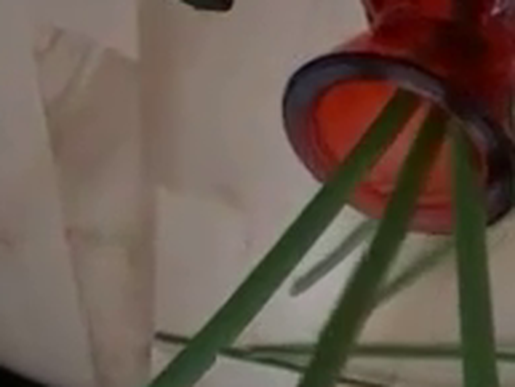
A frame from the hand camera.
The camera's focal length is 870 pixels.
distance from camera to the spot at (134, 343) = 56.8cm
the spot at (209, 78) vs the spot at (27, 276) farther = the spot at (27, 276)
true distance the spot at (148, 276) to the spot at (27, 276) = 10.3cm
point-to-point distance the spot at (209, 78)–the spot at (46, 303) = 29.2cm
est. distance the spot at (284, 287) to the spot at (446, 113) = 31.3cm
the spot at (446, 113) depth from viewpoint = 12.0cm
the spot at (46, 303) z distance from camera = 57.6cm
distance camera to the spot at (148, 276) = 48.6cm
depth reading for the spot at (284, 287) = 42.8cm
